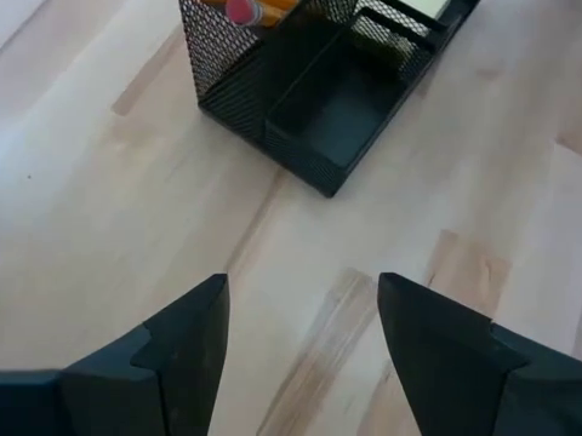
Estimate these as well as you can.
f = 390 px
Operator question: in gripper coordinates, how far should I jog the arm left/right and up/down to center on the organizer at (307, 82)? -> right by 1.4cm; up by 5.3cm
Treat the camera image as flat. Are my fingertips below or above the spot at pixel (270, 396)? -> above
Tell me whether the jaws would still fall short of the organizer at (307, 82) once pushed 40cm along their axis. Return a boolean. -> false
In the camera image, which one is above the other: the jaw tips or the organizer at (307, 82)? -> the organizer at (307, 82)
